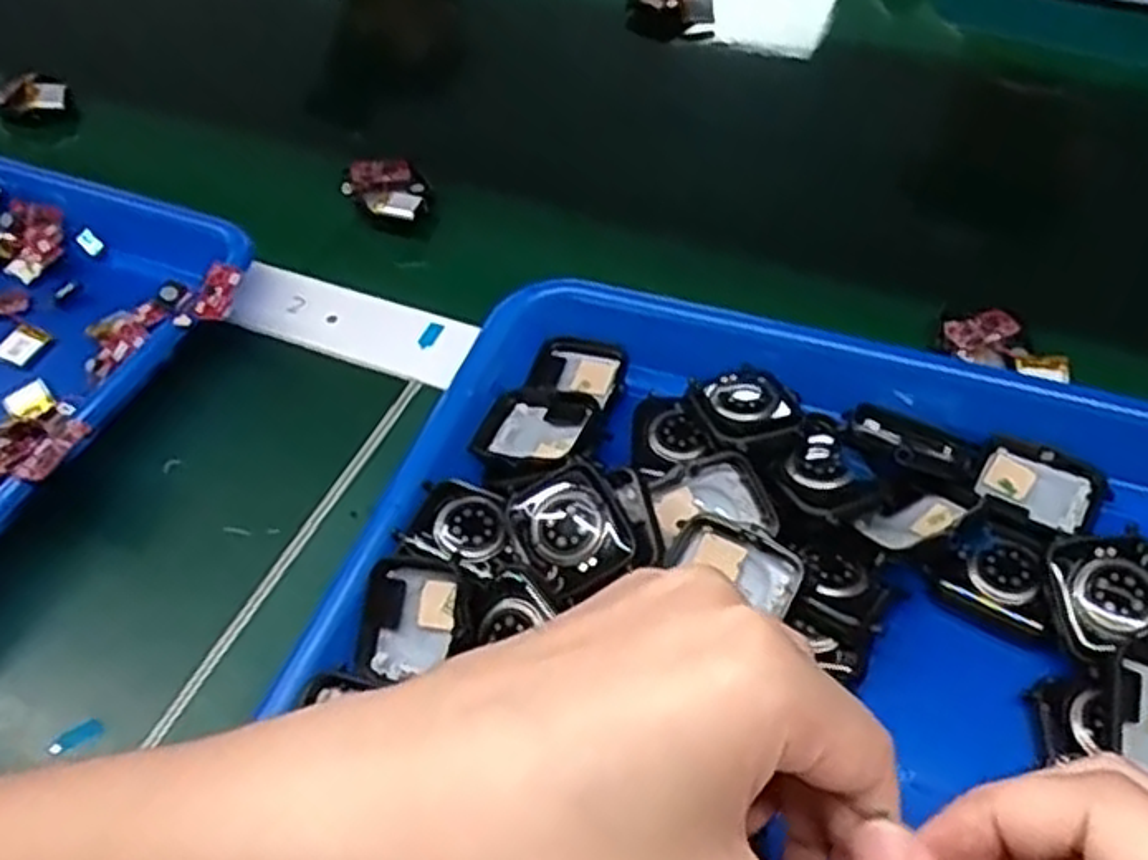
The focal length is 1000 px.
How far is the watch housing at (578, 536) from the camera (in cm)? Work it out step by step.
Endpoints: (535, 481), (598, 590)
Actual size ≈ 4.1 cm
Apparent size = √((598 - 535)² + (590 - 481)²) = 126 px
Depth = focal length · actual size / apparent size = 1000 · 4.1 / 126 = 32.5 cm
